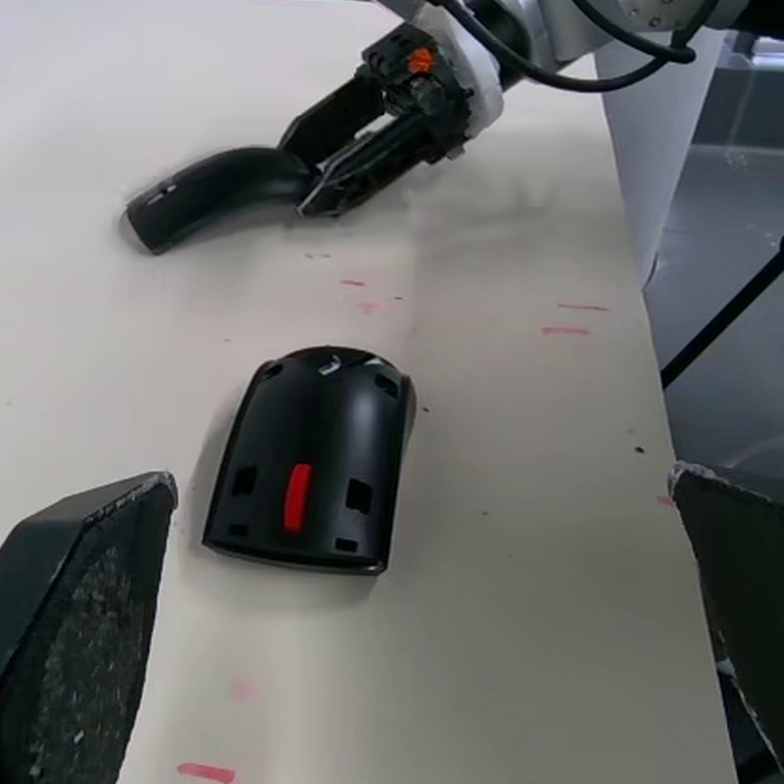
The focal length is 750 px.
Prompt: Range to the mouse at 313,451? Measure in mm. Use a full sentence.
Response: Seen from the camera, the mouse at 313,451 lies at a depth of 240 millimetres.

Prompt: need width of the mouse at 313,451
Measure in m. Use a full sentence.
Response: The width of the mouse at 313,451 is 0.060 metres.

